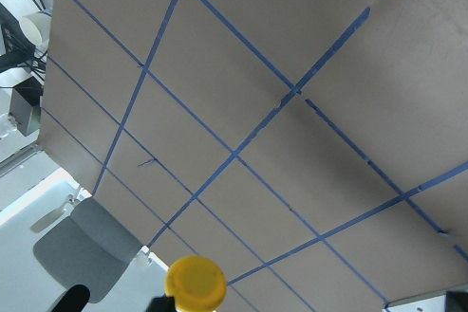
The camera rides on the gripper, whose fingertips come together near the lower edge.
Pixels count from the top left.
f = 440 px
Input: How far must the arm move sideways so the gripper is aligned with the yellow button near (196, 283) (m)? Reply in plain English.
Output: The left-right offset of the yellow button near (196, 283) with respect to the end effector is 0.073 m to the left.
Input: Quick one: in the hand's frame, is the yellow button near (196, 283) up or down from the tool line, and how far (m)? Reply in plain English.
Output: The TCP, moving up or down in the tool frame to center on the yellow button near (196, 283), needs to go 0.063 m down.
